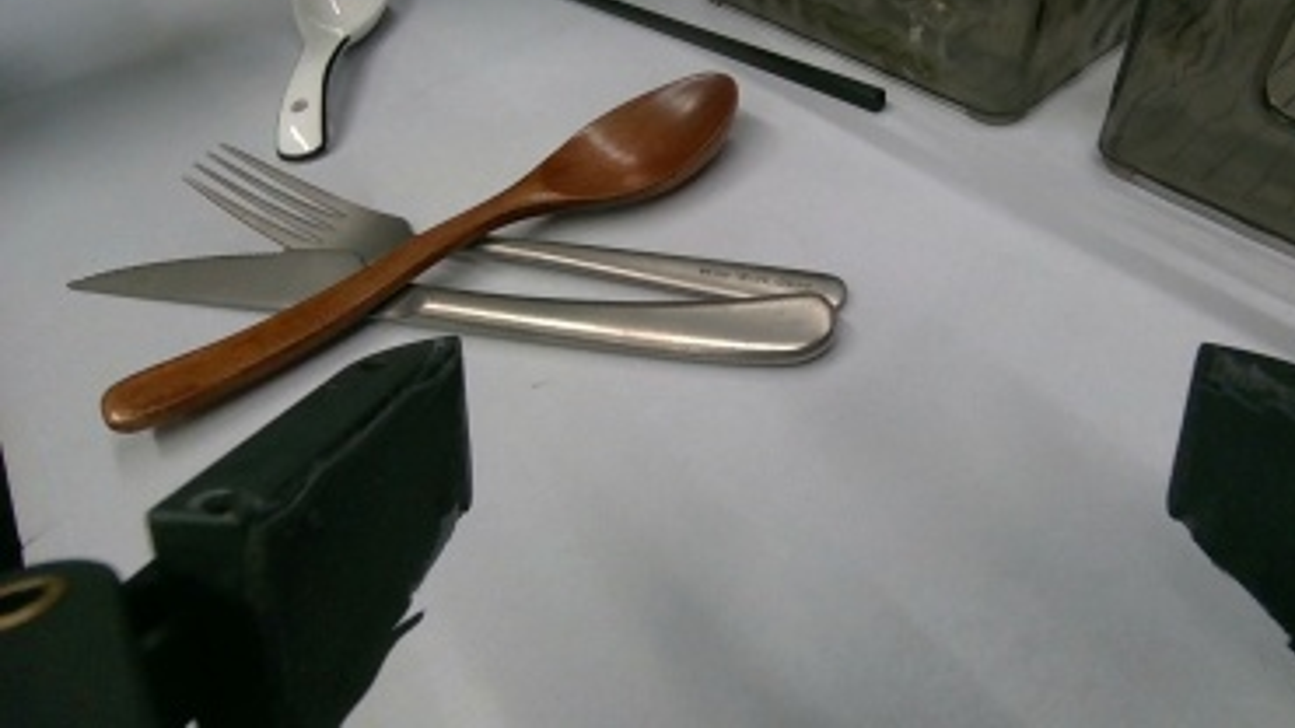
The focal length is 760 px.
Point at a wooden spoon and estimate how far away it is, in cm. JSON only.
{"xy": [652, 141], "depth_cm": 21.8}
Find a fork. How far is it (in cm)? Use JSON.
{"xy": [306, 218], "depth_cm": 23.5}
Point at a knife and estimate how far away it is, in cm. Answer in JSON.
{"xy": [764, 330], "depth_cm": 18.0}
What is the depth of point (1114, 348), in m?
0.171
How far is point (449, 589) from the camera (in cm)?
15.0
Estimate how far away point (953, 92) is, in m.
0.235
